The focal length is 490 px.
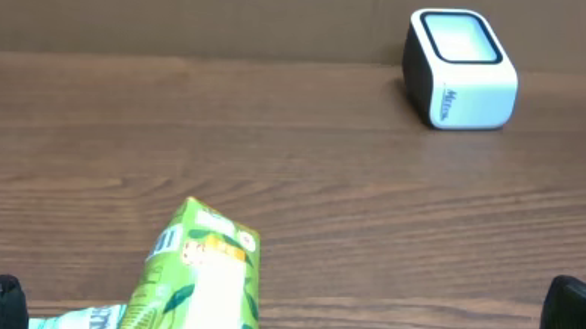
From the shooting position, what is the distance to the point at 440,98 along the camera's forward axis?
481 mm

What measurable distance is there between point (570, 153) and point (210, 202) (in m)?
0.35

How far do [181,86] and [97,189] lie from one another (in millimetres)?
192

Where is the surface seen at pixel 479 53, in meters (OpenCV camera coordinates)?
(0.190, -0.113, 0.499)

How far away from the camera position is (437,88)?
477 mm

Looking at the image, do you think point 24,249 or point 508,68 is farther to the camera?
point 508,68

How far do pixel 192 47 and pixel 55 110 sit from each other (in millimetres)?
199

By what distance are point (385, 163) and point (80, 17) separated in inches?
16.21

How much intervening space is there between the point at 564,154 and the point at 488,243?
0.583 feet

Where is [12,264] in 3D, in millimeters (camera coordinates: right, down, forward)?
(-180, 64, 312)

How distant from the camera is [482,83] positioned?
47.8 centimetres

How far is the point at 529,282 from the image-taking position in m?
0.34

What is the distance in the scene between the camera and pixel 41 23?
58.4 centimetres

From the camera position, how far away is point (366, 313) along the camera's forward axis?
12.11 inches

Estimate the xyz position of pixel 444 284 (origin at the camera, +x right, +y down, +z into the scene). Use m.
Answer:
(0.100, 0.078, 0.332)

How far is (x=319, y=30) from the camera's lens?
608mm

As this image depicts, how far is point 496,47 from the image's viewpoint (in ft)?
1.66

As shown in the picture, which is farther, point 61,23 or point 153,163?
point 61,23

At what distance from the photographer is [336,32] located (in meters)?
0.61

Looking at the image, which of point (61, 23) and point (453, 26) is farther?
point (61, 23)

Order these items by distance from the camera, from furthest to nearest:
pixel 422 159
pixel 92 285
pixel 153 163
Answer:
pixel 422 159 > pixel 153 163 > pixel 92 285

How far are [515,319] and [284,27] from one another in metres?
0.42

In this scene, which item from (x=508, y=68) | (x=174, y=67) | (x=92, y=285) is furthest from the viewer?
(x=174, y=67)
